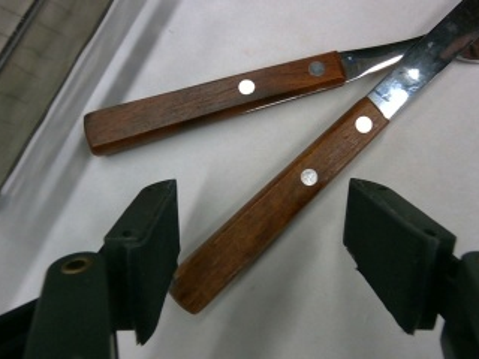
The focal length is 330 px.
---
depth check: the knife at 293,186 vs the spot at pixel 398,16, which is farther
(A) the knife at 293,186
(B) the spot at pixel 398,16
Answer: (B) the spot at pixel 398,16
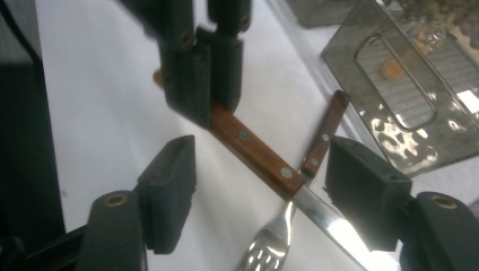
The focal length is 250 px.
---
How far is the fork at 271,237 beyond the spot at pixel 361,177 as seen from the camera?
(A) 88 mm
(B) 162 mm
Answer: (A) 88 mm
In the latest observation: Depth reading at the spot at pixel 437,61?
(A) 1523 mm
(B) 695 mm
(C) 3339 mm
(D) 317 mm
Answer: (D) 317 mm
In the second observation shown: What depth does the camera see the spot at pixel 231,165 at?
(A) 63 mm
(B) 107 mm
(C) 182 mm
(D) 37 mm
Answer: (C) 182 mm
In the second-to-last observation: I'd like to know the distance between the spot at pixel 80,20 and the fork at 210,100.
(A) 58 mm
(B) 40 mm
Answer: (A) 58 mm
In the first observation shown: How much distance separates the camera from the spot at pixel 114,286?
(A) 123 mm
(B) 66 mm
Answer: (B) 66 mm
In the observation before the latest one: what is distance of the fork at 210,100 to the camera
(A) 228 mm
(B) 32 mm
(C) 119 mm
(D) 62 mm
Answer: (C) 119 mm
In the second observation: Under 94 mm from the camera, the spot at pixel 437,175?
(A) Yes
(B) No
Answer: (B) No
